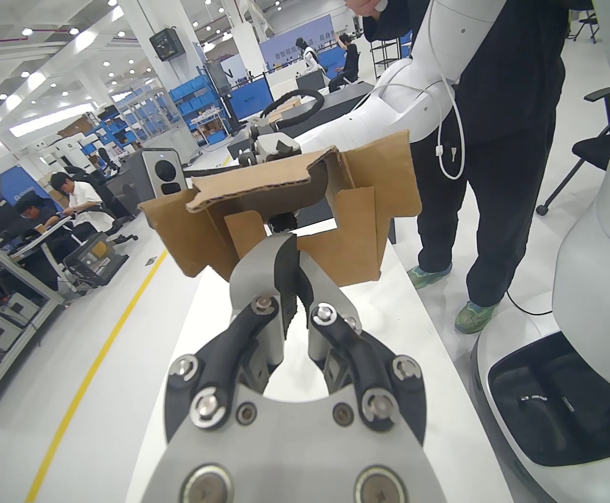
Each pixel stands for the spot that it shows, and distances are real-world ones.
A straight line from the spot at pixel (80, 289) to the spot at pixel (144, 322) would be 1.44 m long.
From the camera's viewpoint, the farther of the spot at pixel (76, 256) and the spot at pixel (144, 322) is the spot at pixel (76, 256).
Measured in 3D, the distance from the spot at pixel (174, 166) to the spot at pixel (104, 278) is 2.97 m.
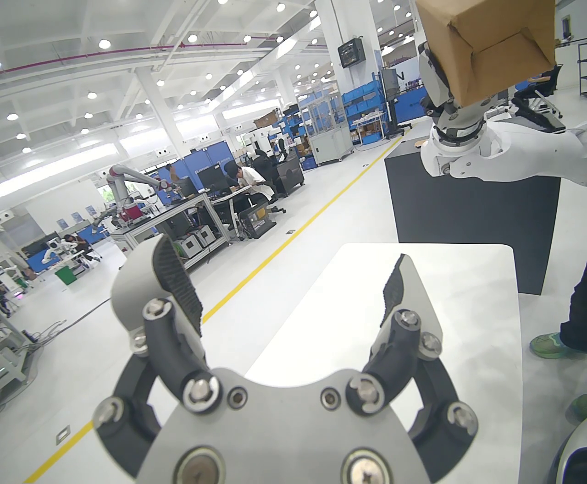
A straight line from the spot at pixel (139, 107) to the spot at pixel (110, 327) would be 6.70 m long.
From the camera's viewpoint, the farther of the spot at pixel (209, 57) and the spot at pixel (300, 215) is the spot at pixel (209, 57).
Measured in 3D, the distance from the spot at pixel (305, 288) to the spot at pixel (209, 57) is 6.97 m.
